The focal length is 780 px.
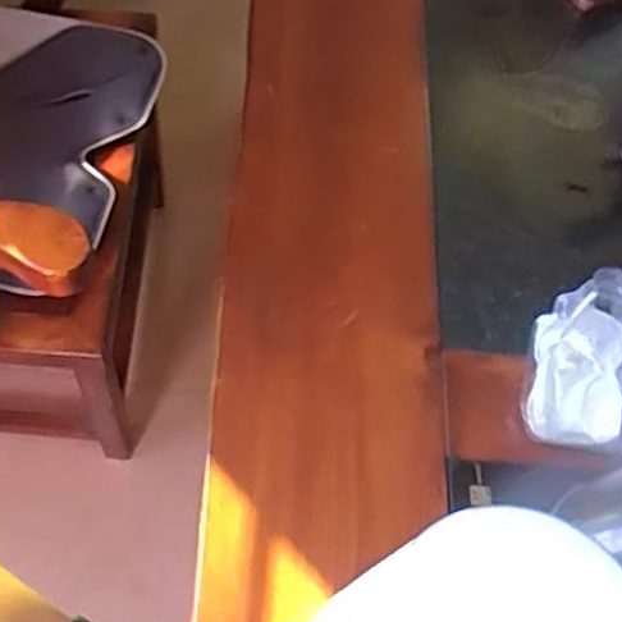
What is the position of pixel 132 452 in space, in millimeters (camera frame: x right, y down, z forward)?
(-324, 258, 1379)

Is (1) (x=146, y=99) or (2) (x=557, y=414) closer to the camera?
(2) (x=557, y=414)

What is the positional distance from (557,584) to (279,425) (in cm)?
31.1

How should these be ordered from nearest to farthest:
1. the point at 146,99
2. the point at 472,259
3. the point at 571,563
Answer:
the point at 571,563 < the point at 472,259 < the point at 146,99

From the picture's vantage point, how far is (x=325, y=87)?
859mm

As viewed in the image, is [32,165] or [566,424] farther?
[32,165]

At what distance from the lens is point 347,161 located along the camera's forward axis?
0.828 metres

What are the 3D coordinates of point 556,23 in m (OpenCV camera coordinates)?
(0.280, -0.333, 0.998)

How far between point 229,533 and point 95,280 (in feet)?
1.749

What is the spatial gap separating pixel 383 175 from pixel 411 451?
290 mm

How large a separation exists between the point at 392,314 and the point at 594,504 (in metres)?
0.238

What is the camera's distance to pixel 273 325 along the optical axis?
27.78 inches

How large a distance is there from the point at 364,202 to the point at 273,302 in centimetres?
15.5

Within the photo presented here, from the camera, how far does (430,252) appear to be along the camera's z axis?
2.548ft

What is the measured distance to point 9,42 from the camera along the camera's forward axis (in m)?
1.187

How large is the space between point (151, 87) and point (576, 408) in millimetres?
775

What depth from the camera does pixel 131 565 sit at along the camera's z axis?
4.038 feet

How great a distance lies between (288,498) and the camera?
63.4 centimetres

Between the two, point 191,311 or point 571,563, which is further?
point 191,311

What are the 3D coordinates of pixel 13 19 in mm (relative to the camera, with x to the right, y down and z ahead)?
(-452, -442, 1171)

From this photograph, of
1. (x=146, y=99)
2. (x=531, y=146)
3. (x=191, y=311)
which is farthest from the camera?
(x=191, y=311)

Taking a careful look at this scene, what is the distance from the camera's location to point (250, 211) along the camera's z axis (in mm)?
764

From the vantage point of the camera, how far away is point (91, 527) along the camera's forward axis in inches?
50.36
